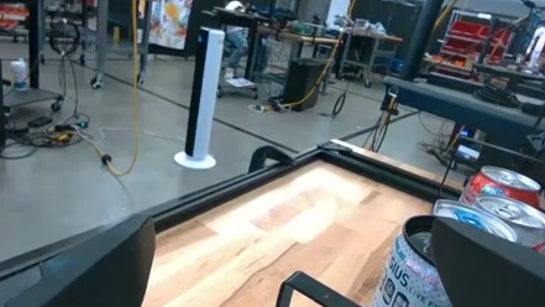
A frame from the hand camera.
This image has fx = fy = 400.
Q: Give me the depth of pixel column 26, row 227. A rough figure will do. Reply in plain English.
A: The distance from the camera to pixel column 26, row 227 is 1.6 m.
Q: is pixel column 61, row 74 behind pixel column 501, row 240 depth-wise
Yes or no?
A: Yes.
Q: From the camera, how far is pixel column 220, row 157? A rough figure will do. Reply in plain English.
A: In camera coordinates, pixel column 220, row 157 has a depth of 2.7 m.
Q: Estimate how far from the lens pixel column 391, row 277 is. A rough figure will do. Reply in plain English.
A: Pixel column 391, row 277 has a depth from the camera of 0.2 m.
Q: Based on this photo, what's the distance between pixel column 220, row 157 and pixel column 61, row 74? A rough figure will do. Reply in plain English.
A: The 3D distance between pixel column 220, row 157 and pixel column 61, row 74 comes to 1.9 m.
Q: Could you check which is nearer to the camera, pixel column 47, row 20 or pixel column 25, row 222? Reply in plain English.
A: Of pixel column 47, row 20 and pixel column 25, row 222, the camera is closer to pixel column 25, row 222.
